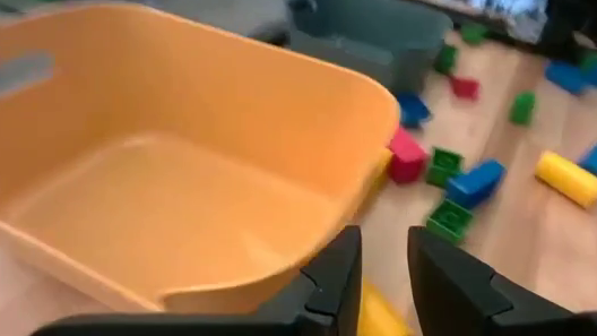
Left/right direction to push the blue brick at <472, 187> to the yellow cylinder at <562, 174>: right.
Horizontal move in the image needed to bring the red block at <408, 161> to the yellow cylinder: right.
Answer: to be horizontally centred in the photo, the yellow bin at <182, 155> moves right.
